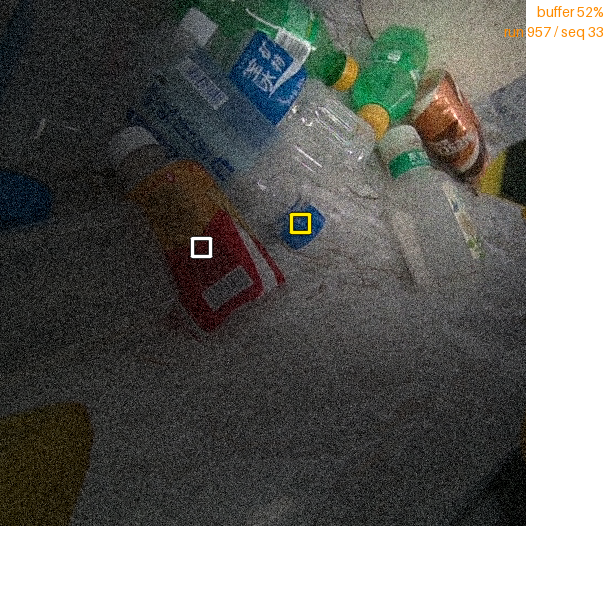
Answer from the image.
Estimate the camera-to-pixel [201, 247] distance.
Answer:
About 21.9 cm.
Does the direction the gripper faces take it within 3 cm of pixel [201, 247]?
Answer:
Nope.
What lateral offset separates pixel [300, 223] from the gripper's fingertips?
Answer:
0.2 cm left.
